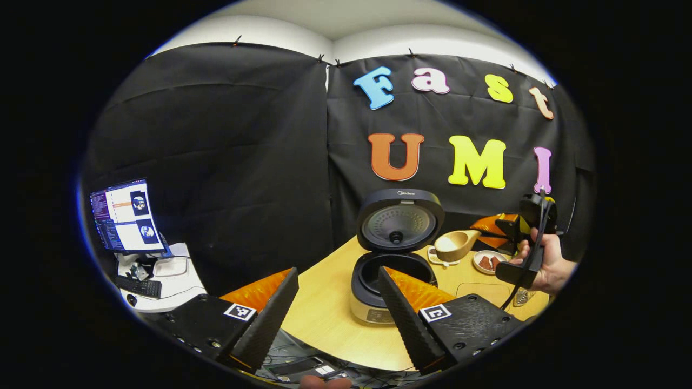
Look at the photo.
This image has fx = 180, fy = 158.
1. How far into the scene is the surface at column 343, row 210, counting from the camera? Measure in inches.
About 44.5 inches from the camera.
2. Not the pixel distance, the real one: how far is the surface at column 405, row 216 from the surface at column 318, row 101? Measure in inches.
I get 37.7 inches.
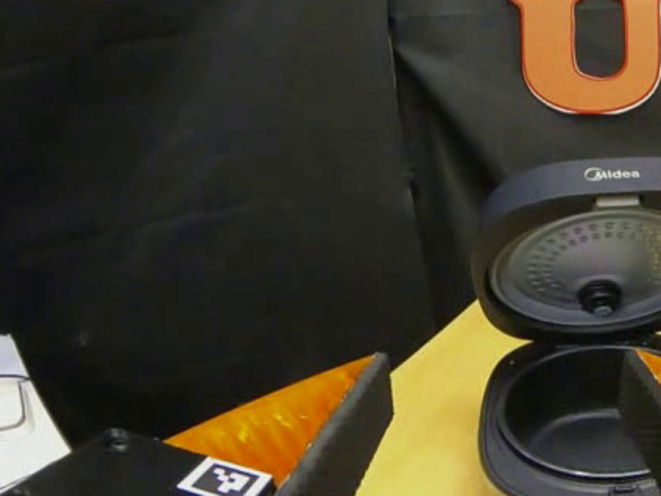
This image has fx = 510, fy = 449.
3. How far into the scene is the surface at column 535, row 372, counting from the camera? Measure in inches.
About 17.3 inches from the camera.
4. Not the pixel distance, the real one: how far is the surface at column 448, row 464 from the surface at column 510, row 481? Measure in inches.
I get 7.5 inches.
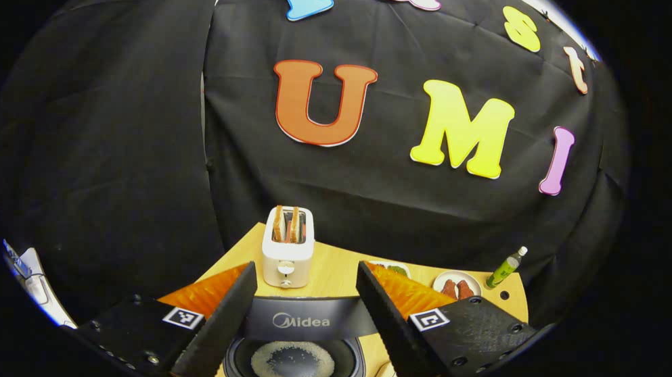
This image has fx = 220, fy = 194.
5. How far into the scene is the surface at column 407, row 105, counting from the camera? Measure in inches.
About 22.4 inches from the camera.
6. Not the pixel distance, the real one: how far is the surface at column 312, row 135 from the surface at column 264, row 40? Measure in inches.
I get 16.3 inches.
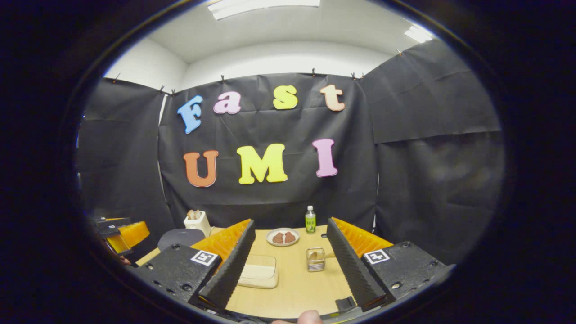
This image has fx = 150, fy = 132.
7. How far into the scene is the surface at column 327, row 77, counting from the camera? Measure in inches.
About 43.6 inches from the camera.
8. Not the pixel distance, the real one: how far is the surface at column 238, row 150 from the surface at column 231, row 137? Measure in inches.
I get 5.1 inches.
